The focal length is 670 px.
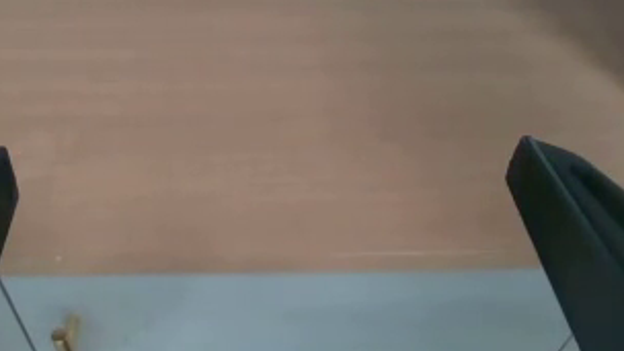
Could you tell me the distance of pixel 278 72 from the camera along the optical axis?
0.489 m

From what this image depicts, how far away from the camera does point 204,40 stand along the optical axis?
50.8 centimetres

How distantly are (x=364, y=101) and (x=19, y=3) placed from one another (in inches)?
11.65

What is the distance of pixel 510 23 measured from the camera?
559 mm

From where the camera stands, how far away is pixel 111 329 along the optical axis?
453 mm

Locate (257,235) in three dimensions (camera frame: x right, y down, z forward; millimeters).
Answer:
(-33, 35, 386)

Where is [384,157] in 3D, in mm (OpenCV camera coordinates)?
(45, -12, 441)

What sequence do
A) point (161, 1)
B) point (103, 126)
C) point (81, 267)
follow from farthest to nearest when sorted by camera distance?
point (161, 1) > point (103, 126) > point (81, 267)

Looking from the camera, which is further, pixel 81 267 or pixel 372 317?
pixel 372 317

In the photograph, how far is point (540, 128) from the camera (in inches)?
18.68

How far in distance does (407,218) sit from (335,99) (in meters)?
0.112

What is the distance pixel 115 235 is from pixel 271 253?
91 mm

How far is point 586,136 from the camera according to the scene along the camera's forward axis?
473 mm

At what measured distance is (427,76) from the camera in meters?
0.502

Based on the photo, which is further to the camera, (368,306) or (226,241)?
(368,306)

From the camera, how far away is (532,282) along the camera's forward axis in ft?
1.455

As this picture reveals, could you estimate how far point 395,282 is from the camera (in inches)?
16.83

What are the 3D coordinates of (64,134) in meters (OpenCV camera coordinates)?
(-0.165, -0.028, 0.424)

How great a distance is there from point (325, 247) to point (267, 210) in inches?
1.66

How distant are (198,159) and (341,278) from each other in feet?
0.388

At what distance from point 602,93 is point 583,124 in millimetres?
41

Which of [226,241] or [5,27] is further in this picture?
[5,27]

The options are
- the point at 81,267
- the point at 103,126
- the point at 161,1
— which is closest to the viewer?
the point at 81,267
